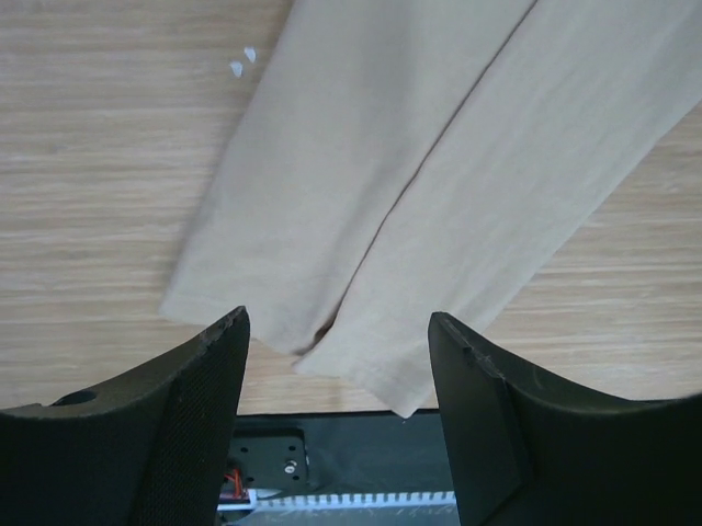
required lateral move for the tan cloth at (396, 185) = right
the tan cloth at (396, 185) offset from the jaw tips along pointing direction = 12.1 centimeters
